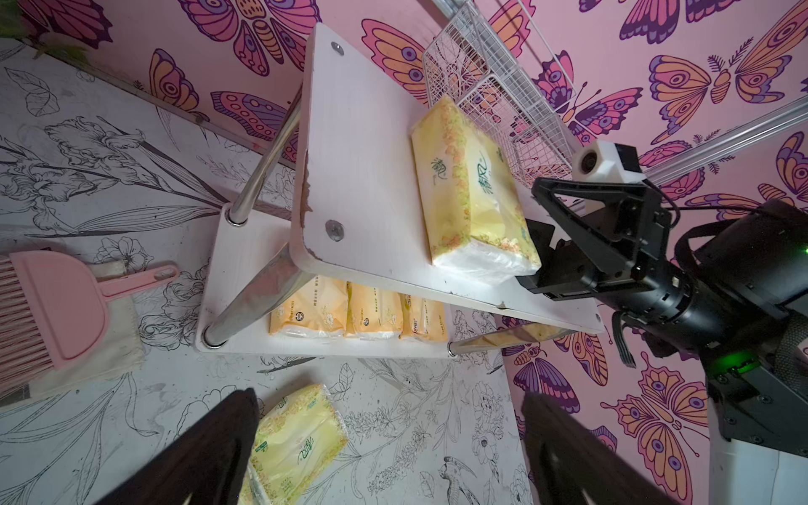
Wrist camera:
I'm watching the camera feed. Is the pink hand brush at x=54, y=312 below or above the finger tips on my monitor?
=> above
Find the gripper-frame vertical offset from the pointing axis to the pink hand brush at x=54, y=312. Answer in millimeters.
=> 105 millimeters down
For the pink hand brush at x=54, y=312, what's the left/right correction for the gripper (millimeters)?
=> 355 millimeters to the left
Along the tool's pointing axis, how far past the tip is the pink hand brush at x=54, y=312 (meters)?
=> 0.175 meters
